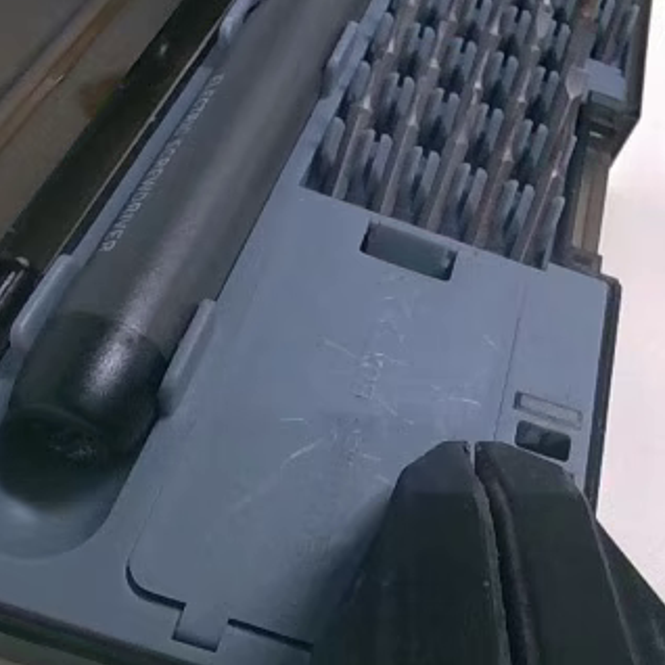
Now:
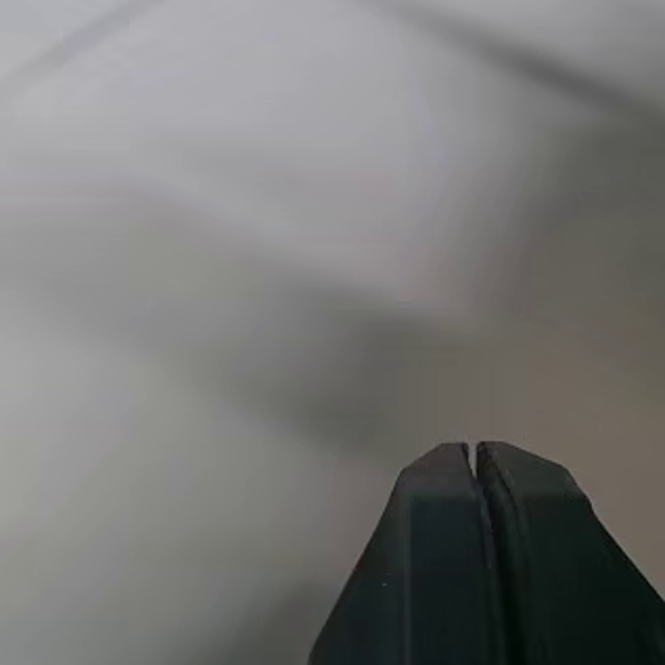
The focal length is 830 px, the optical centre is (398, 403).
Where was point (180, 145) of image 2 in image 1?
out of view
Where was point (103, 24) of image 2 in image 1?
out of view
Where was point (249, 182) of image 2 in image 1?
out of view
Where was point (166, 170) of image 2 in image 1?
out of view
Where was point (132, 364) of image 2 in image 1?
out of view
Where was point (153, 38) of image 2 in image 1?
out of view
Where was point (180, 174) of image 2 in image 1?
out of view
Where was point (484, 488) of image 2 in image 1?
on the gripper
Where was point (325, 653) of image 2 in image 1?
on the gripper
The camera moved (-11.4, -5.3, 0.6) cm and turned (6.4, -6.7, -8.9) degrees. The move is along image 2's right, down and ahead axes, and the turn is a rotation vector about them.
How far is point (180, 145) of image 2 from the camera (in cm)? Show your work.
Match in image 1: out of view, so can't triangulate
Depth ≈ 16.8 cm
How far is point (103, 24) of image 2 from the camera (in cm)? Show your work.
Match in image 1: out of view, so can't triangulate
Depth ≈ 19.0 cm
